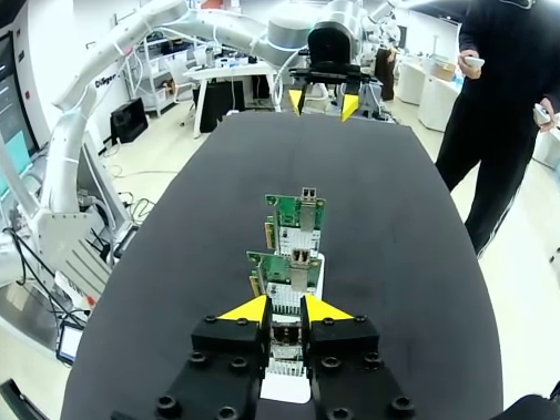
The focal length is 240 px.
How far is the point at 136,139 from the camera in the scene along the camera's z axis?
270.7 cm

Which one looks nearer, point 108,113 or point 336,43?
point 336,43

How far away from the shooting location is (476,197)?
0.762m

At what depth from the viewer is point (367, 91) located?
7.140 feet

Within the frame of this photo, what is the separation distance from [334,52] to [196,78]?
230.2 centimetres

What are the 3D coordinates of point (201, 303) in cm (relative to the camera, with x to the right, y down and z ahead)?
(-11.7, 13.6, 31.4)

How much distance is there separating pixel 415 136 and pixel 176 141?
8.224ft

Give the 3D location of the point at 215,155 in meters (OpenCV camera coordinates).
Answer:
(-0.175, -0.147, 0.610)

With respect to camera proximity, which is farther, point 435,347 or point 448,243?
point 448,243

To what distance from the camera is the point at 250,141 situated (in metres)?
0.658

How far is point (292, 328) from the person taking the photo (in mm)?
104

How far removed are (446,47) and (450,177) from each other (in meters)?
5.190

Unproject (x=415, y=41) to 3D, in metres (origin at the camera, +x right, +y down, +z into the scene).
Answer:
(3.033, -3.933, 3.677)

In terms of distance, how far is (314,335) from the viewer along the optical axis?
7.4cm

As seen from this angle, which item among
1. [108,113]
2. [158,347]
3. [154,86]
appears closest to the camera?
[158,347]

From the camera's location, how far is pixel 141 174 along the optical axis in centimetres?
203.1

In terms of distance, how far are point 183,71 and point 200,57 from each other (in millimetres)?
1354

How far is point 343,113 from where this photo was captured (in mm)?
294

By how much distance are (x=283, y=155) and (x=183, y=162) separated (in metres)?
1.811

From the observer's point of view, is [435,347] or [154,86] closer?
[435,347]

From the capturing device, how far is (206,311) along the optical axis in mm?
304

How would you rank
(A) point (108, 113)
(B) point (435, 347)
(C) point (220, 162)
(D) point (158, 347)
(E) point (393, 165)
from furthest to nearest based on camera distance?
(A) point (108, 113) > (C) point (220, 162) > (E) point (393, 165) > (D) point (158, 347) > (B) point (435, 347)

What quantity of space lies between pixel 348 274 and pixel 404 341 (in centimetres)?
13.5
